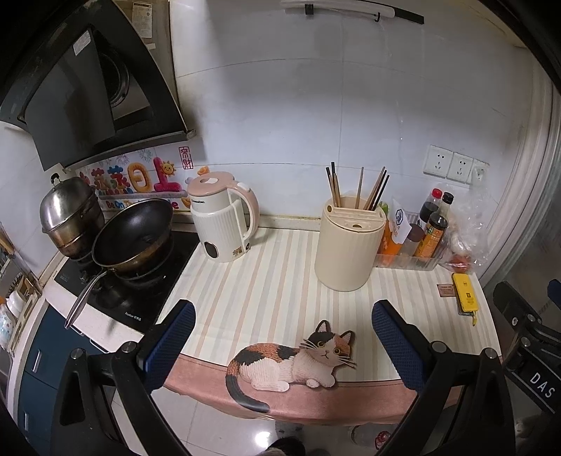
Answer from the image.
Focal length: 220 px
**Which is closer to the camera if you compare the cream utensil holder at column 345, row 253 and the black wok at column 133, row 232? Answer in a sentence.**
Of the cream utensil holder at column 345, row 253 and the black wok at column 133, row 232, the one in front from the camera's view is the cream utensil holder.

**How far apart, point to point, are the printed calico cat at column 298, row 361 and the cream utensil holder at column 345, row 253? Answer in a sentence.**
The printed calico cat at column 298, row 361 and the cream utensil holder at column 345, row 253 are 266 millimetres apart.

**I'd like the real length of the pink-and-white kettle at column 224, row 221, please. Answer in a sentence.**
The length of the pink-and-white kettle at column 224, row 221 is about 269 millimetres.

